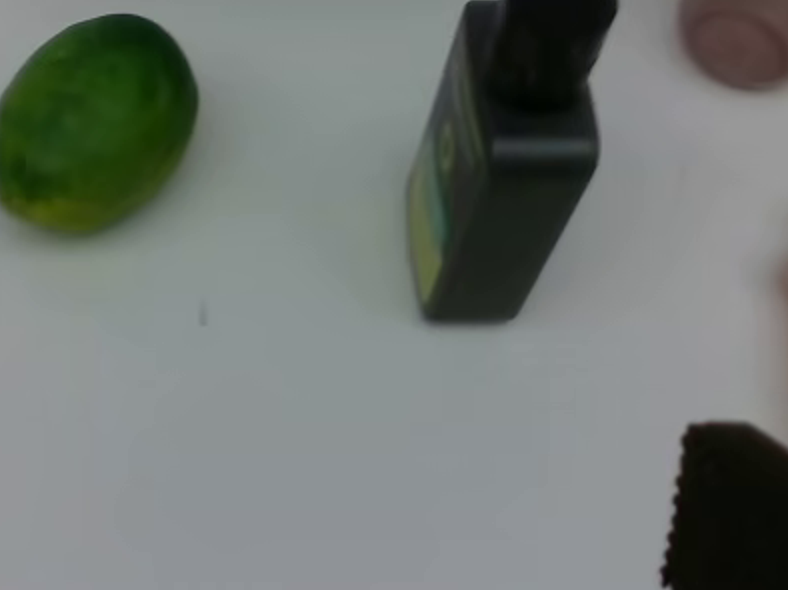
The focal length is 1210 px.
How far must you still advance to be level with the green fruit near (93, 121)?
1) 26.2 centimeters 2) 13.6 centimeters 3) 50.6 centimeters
1) 26.2 centimeters
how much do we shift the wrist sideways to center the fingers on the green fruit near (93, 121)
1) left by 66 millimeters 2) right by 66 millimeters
1) left by 66 millimeters
